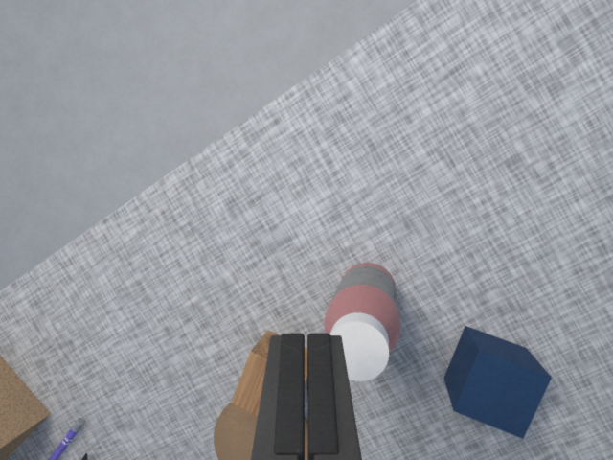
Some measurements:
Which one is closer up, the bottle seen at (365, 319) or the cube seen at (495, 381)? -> the bottle
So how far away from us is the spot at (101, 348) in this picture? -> around 35.2 cm
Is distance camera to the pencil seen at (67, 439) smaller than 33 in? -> yes
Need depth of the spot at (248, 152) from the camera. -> around 30.4 cm
